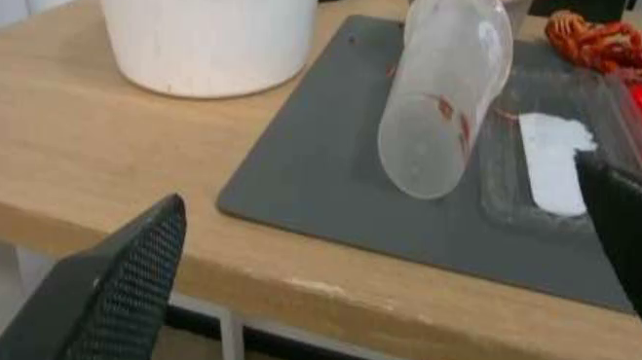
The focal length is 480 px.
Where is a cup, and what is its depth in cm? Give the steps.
Location: (454, 67)
Endpoints: (394, 76), (491, 101)
Size in pixels = √((491 - 394)² + (101 - 76)²) = 100 px
Real size ≈ 6.8 cm
Distance = focal length · real size / size in pixels = 480 · 6.8 / 100 = 32.6 cm
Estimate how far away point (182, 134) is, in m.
0.367
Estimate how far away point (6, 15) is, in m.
0.973
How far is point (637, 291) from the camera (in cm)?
9.7
